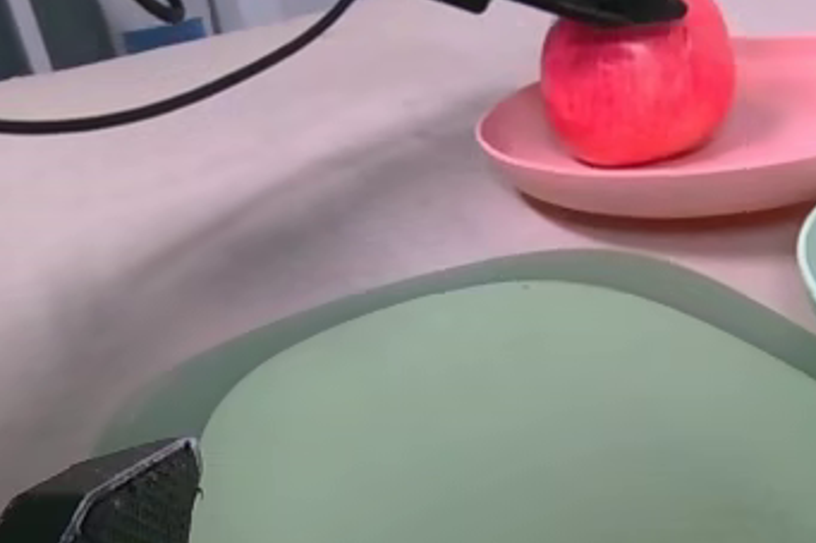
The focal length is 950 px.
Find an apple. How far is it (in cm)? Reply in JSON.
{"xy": [640, 96], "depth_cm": 35.9}
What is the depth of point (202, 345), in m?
0.33
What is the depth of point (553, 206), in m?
0.38
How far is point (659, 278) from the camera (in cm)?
32.0
